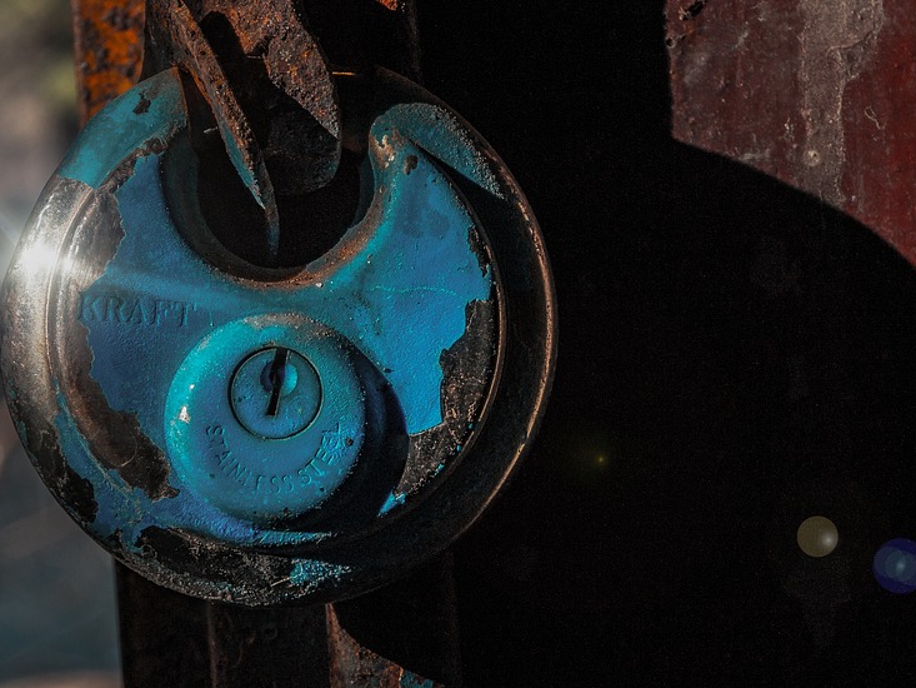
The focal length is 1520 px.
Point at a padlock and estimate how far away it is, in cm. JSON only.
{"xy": [278, 357], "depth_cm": 18.9}
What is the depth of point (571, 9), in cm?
24.1
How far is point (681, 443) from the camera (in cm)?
23.8
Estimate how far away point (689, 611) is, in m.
0.24
